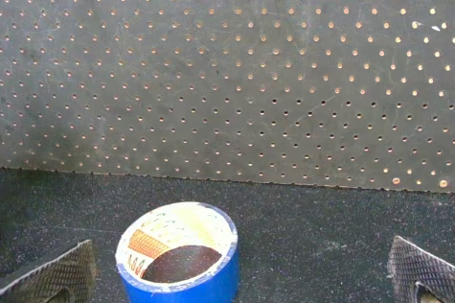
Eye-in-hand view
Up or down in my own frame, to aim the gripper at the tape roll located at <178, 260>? Down
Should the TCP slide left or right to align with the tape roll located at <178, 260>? Left
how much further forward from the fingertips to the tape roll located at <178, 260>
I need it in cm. 12.6 centimeters
